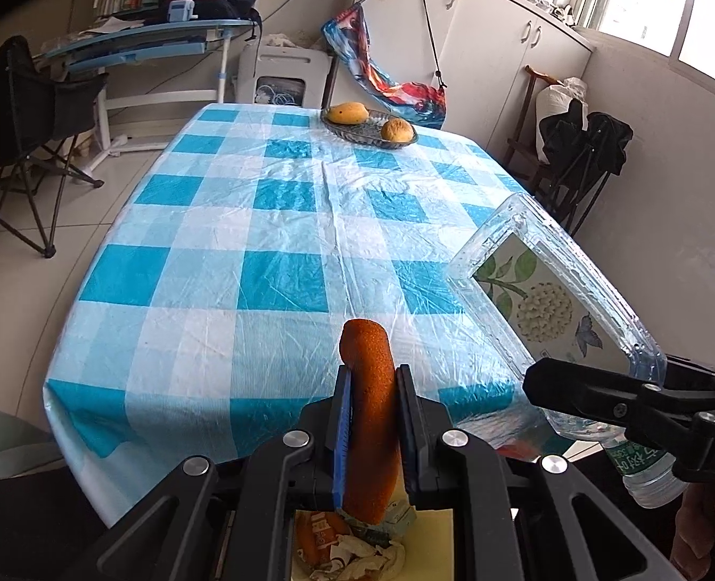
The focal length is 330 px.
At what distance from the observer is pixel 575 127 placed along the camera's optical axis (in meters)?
0.918

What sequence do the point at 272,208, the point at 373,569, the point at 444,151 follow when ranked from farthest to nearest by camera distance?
the point at 444,151
the point at 373,569
the point at 272,208

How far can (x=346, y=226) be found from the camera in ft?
0.868

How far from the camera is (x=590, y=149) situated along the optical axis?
0.877 m

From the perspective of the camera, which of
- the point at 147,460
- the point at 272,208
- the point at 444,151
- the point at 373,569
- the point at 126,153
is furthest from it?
the point at 126,153

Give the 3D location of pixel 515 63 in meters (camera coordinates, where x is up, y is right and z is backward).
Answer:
(1.017, 0.693, -1.077)

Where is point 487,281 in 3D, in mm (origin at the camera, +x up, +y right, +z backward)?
(4, 51, -121)

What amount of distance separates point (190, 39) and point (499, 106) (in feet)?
4.259

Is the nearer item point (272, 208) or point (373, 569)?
point (272, 208)

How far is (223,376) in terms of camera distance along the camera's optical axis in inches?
5.78

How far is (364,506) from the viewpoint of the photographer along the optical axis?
88 millimetres

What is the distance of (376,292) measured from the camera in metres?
0.214

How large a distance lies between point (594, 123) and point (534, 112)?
1.450 feet

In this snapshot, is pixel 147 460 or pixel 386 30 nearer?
pixel 147 460

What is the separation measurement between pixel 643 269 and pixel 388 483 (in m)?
1.423

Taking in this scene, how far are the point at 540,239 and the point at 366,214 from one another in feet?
0.626

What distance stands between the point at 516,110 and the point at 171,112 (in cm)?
162.5

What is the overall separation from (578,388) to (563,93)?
60.73 inches

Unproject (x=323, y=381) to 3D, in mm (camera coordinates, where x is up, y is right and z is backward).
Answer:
(-45, -17, -158)

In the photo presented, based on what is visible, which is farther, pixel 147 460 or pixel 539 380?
pixel 147 460

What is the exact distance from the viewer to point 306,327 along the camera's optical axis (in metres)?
0.181

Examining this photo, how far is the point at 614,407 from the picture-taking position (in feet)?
0.251

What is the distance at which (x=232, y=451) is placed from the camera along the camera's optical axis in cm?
15.0
